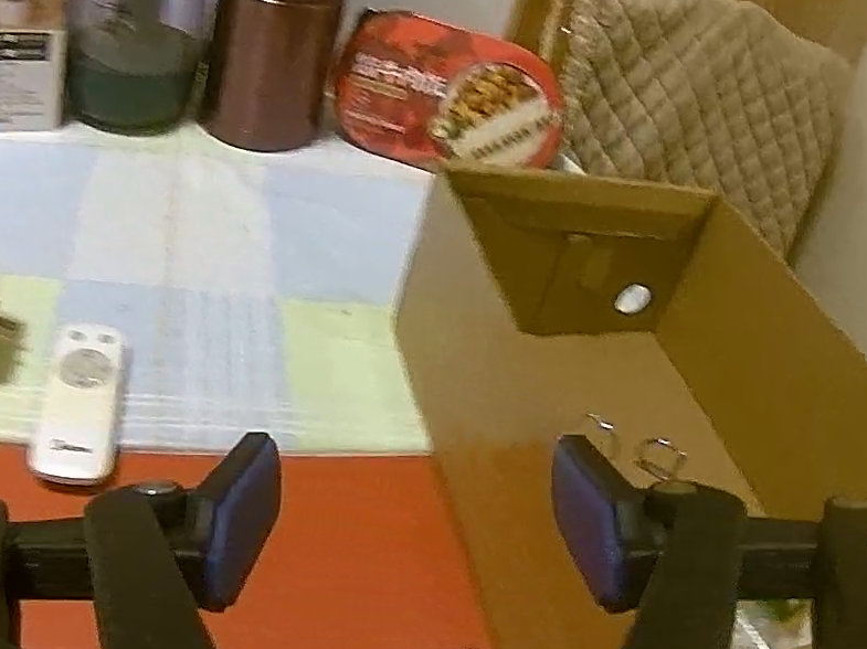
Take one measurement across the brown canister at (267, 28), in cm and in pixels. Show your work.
Physical size ≈ 10.5 cm
Edges: (214, 20), (336, 40)
Apparent size = √((336 - 214)² + (40 - 20)²) = 124 px
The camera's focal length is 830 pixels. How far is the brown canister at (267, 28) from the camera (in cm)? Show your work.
Depth = focal length · physical size / apparent size = 830 · 10.5 / 124 = 70.3 cm
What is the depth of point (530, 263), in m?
0.543
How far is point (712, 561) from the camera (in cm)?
8.2
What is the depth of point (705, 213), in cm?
55.5
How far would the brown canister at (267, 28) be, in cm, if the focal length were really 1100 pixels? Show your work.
Depth = focal length · physical size / apparent size = 1100 · 10.5 / 124 = 93.1 cm
